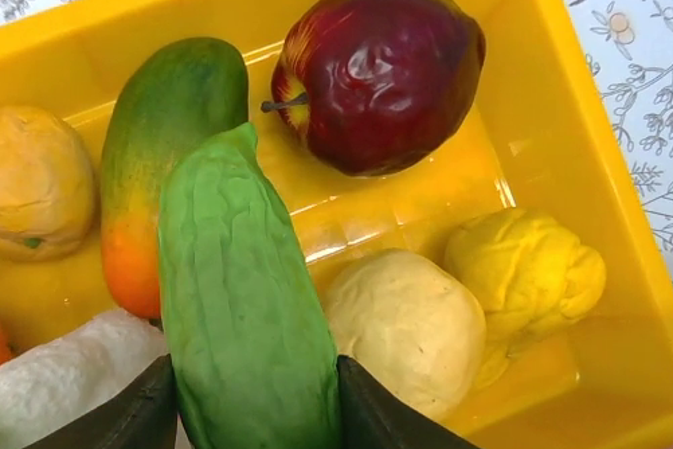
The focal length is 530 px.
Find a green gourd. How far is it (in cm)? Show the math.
Location: (243, 320)
Edges: (178, 395), (332, 341)
Apparent size = sqrt((332 - 178)^2 + (395 - 341)^2) = 163 px
Actual size: about 4.0 cm
Distance from the camera = focal length * actual size / apparent size = 530 * 4.0 / 163 = 13.0 cm
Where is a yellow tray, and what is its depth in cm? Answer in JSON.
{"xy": [602, 391], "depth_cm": 25.1}
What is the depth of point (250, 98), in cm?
25.7
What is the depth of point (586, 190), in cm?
22.2
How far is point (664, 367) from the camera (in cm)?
21.7
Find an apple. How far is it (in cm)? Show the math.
Location: (378, 69)
Edges: (308, 11), (449, 137)
Apparent size = sqrt((449 - 308)^2 + (137 - 11)^2) = 189 px
Actual size: about 7.7 cm
Distance from the camera = focal length * actual size / apparent size = 530 * 7.7 / 189 = 21.6 cm
